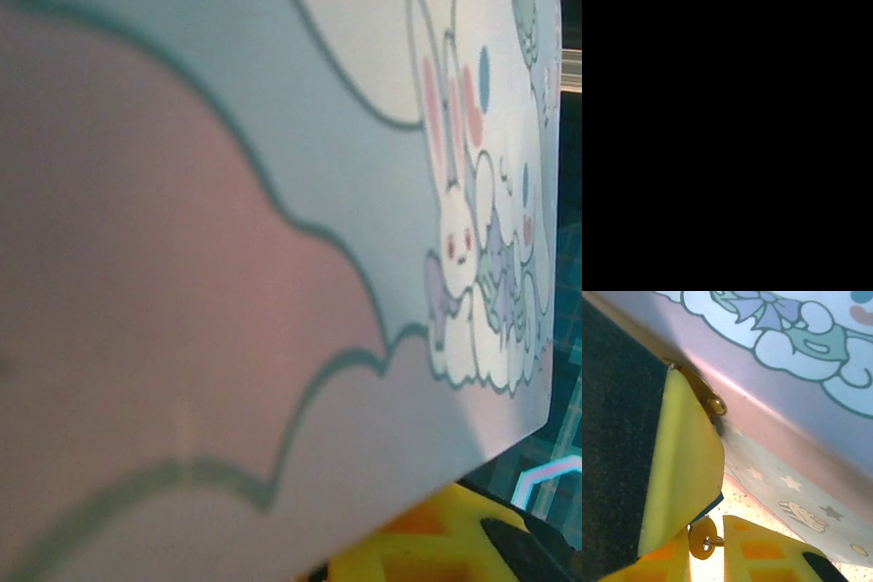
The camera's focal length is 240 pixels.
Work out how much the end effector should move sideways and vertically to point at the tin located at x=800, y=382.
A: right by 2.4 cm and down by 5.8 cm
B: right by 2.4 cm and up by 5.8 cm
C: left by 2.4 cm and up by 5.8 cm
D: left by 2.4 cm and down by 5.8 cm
B

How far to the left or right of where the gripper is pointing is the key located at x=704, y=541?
left by 0.1 cm

